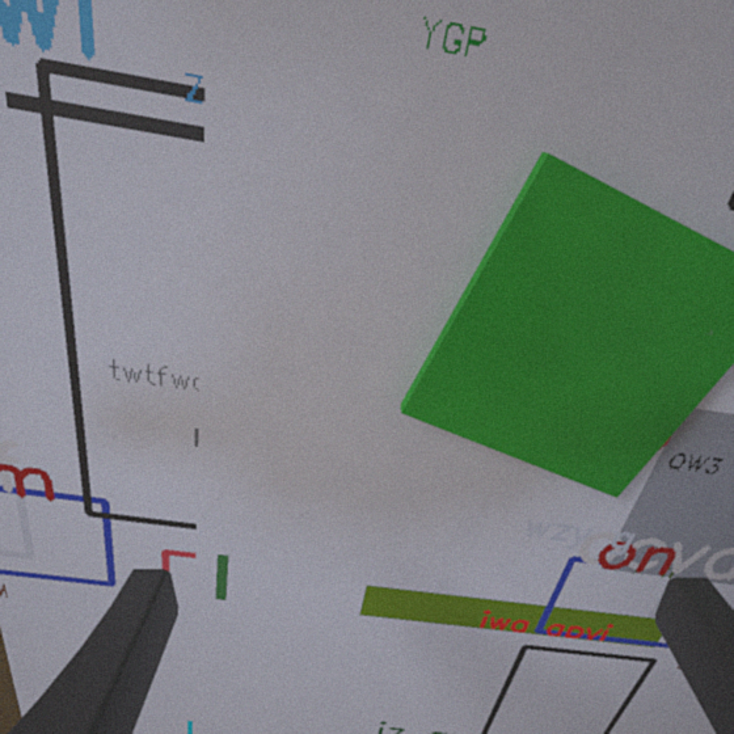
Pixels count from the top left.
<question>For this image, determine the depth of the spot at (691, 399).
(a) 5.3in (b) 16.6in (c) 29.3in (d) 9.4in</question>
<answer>a</answer>
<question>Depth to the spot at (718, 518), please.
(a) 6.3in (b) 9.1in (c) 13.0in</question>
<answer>a</answer>
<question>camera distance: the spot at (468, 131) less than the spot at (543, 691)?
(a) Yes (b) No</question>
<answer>a</answer>
